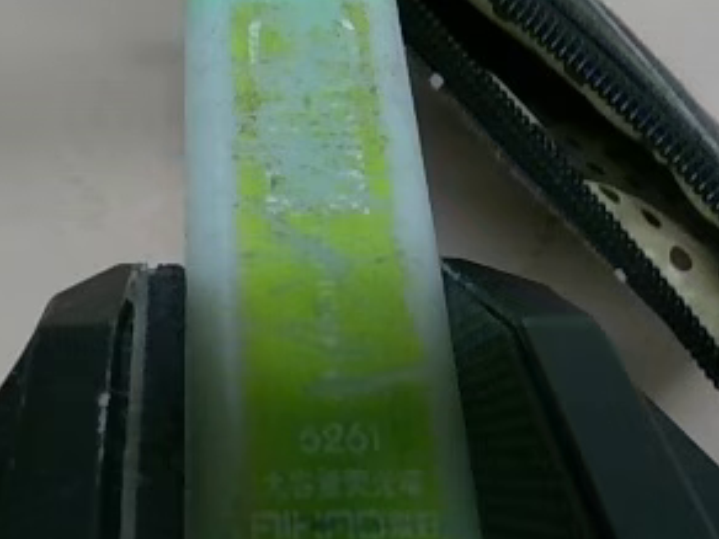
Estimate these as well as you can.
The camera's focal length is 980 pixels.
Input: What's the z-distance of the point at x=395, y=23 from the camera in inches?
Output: 4.3 in
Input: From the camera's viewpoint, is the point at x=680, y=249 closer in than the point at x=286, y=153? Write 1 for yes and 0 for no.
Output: 0
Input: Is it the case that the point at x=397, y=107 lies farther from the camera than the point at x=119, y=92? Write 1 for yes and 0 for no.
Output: 0
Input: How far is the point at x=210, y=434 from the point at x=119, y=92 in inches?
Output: 6.5 in
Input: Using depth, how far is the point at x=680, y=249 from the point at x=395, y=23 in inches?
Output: 3.2 in
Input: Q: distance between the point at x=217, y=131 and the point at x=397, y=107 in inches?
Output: 0.8 in
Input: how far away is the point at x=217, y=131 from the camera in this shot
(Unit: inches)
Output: 3.8 in
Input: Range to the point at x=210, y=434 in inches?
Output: 3.1 in
